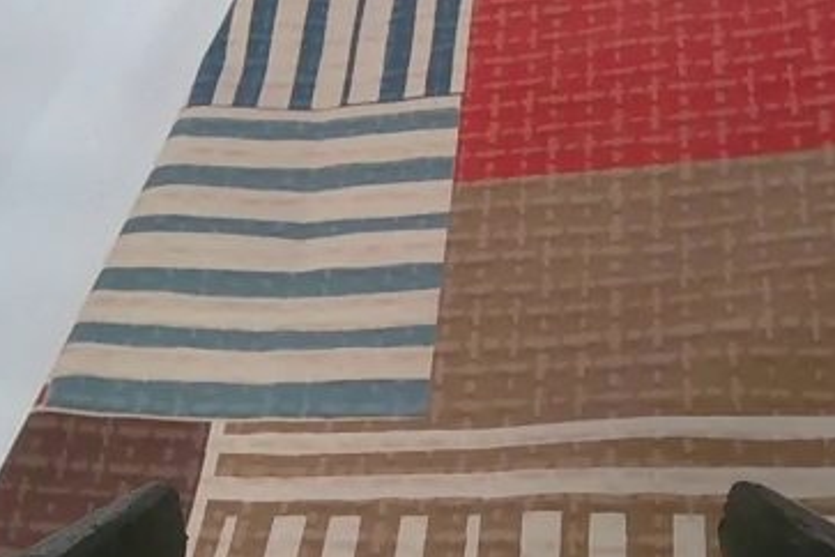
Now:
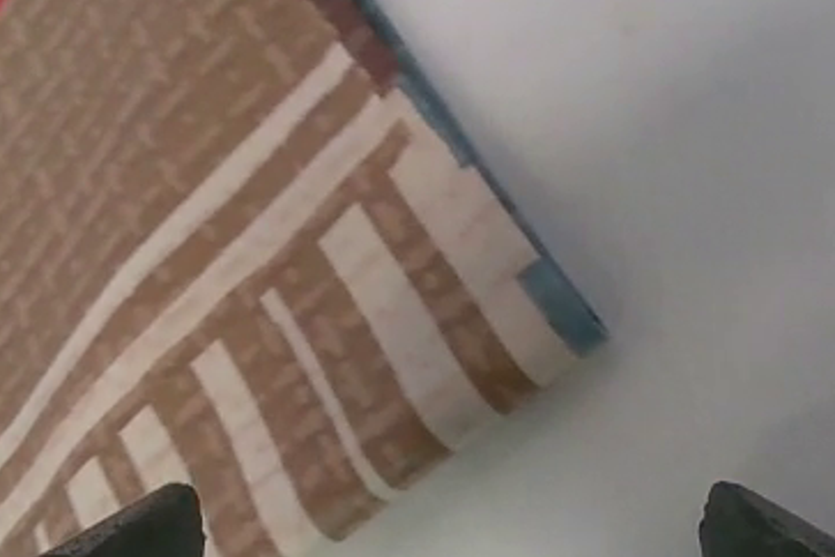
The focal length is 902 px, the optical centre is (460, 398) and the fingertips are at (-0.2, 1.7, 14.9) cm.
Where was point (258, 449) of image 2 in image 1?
out of view
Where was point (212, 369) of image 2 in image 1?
[687, 529]
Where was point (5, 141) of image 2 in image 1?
[597, 248]
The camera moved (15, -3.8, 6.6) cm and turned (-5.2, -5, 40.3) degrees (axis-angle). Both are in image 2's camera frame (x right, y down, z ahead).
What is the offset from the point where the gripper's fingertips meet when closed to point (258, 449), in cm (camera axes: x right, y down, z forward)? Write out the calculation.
Match in image 1: out of view, so can't triangulate
Depth by eye ≈ 19.4 cm
Right of the camera = (x − centre x) × depth / focal length = (258 − 460) × 19.4 / 902 = -4.3 cm
Down from the camera = (y − centre y) × depth / focal length = (449 − 398) × 19.4 / 902 = 1.1 cm
Offset = (right, down, depth) − fingertips = (-4.3, 1.1, 19.4) − (-0.2, 1.7, 14.9) = (-4.1, -0.6, 4.5) cm
Would the fingertips close on that exact spot? no
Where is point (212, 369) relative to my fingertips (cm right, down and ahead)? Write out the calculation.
Match in image 1: (687, 529)
Lens distortion: small
Without the rotation = (687, 529) rotated by (5.2, 5, -40.3) degrees = (771, 246)
Parallax in x = 771 − 212 = 559 px
Pixels from centre = 771 − 460 = 311 px
Depth = (focal length × move right − pixels from centre × move ahead) / parallax = (902 × 15 − 311 × 6.6) / 559 = (13530 − 2052.6) / 559 = 11477.4 / 559 = 20.5 cm
Right of the camera = (x − centre x) × depth / focal length = (212 − 460) × 20.5 / 902 = -5.6 cm
Down from the camera = (y − centre y) × depth / focal length = (369 − 398) × 20.5 / 902 = -0.7 cm
Offset = (right, down, depth) − fingertips = (-5.6, -0.7, 20.5) − (-0.2, 1.7, 14.9) = (-5.4, -2.4, 5.6) cm
Would the fingertips close on that exact spot? no
